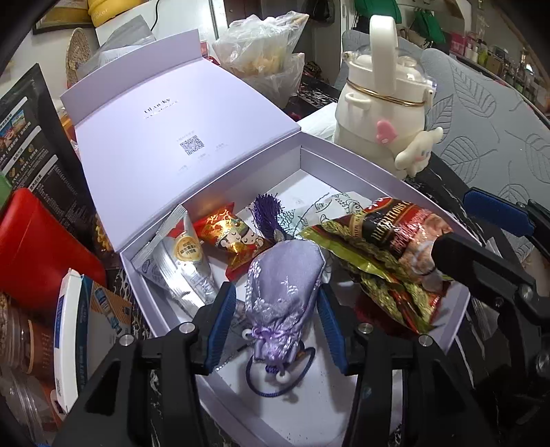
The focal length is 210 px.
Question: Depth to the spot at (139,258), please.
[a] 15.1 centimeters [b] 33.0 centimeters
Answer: [a] 15.1 centimeters

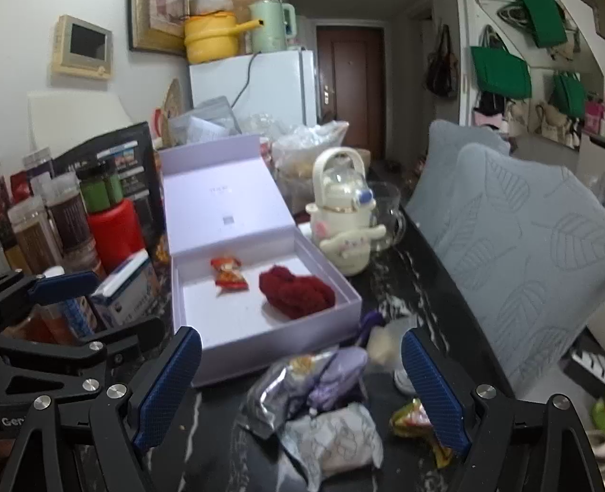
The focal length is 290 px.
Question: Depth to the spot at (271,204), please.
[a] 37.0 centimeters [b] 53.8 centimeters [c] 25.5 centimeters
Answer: [b] 53.8 centimeters

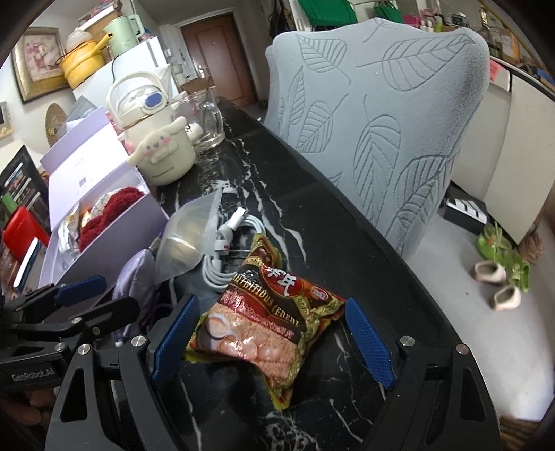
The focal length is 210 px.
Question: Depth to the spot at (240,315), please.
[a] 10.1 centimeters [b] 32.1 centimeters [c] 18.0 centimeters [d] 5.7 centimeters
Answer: [a] 10.1 centimeters

